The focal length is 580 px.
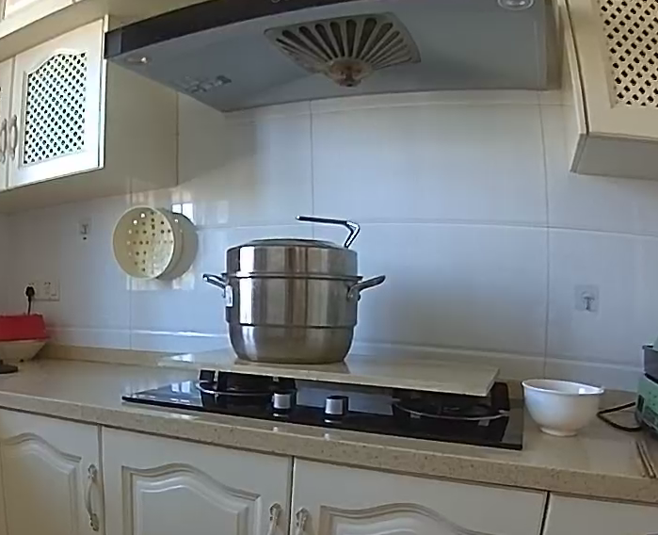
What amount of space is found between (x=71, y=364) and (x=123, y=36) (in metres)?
1.007

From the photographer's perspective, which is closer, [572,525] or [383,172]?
[572,525]

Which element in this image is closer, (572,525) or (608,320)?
(572,525)

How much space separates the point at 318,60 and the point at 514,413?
857 millimetres

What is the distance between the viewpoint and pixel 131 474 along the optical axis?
997 millimetres

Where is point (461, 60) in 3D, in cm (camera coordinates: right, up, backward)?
(31.8, 47.4, -124.8)

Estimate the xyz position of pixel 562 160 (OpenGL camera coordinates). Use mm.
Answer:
(570, 275, -1313)

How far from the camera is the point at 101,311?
1761mm

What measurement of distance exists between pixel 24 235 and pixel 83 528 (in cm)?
123.6

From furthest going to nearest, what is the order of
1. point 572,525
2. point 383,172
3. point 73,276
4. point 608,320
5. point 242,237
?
point 73,276 > point 242,237 > point 383,172 > point 608,320 > point 572,525

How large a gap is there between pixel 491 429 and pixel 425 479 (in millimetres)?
212

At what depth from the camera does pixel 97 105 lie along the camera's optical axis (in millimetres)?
1394

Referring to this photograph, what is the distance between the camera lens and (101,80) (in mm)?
1394

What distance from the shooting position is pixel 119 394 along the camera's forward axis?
116.4 cm

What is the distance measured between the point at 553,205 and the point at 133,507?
1.145 meters

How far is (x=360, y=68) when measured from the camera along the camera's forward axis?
1268 millimetres

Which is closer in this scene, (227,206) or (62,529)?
(62,529)

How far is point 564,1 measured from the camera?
3.320ft

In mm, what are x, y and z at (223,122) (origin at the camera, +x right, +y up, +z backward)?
(-285, 423, -1631)

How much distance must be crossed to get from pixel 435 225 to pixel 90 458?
954mm

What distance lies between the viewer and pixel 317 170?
1.527 meters

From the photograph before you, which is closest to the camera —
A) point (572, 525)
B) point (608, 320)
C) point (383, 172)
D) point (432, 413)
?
point (572, 525)

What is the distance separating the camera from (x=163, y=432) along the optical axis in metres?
0.973
